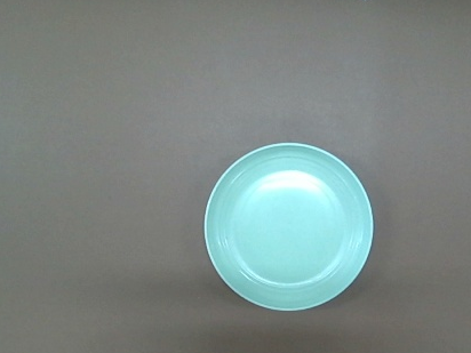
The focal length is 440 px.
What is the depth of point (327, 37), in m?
0.527
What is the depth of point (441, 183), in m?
0.539
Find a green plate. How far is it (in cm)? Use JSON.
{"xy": [289, 213], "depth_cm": 53.9}
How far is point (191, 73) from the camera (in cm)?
53.3
